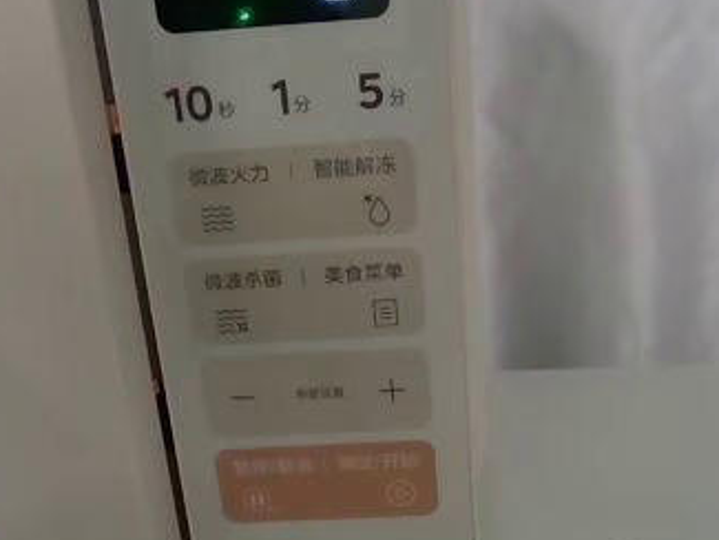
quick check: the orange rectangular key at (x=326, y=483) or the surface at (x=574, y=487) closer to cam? the orange rectangular key at (x=326, y=483)
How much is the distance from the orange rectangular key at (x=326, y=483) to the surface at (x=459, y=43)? roughly 119 millimeters
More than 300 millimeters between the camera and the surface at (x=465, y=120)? no
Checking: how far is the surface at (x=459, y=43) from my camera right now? roughly 204 millimeters
